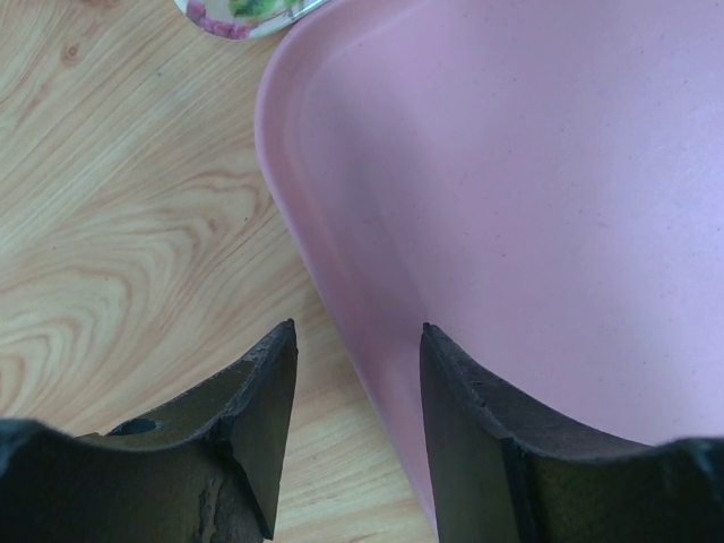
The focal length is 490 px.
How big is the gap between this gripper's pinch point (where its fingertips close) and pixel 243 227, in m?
0.052

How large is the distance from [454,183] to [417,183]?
0.010 metres

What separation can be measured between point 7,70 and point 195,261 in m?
0.094

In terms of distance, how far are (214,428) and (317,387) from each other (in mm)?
98

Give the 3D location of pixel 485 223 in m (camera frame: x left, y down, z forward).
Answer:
(-0.035, -0.014, 0.139)

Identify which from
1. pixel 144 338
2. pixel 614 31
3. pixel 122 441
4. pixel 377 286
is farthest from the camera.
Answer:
pixel 144 338

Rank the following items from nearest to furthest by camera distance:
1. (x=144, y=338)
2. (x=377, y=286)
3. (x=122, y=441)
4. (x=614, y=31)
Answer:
1. (x=122, y=441)
2. (x=614, y=31)
3. (x=377, y=286)
4. (x=144, y=338)

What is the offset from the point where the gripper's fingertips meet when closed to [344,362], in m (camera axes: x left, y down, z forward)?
(0.005, 0.012, 0.015)

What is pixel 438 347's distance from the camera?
12.1cm

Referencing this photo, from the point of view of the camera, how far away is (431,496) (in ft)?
0.546

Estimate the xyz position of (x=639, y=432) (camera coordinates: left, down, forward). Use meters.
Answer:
(-0.082, 0.048, 0.143)

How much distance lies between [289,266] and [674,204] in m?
0.112

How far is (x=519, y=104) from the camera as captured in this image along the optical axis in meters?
0.129

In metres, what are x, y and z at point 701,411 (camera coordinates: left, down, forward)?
(-0.096, 0.040, 0.137)

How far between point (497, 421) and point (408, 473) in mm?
97

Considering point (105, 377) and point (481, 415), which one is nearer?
point (481, 415)

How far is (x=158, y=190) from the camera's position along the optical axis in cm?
16.6

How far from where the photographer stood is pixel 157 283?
0.175 meters

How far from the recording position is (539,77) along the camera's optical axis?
12.7 cm

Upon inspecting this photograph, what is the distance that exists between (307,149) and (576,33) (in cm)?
7.8

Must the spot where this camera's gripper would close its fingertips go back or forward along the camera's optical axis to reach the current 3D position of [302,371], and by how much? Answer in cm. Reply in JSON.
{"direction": "forward", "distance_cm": 2.0}

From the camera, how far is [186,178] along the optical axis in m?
0.162

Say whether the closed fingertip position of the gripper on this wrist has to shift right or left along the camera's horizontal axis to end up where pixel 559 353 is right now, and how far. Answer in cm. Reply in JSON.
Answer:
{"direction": "right", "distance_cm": 5.9}

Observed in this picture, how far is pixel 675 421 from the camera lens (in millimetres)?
139

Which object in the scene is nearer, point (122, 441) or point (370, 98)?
point (122, 441)

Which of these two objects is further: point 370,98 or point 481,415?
point 370,98

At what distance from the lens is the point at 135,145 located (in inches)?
6.46
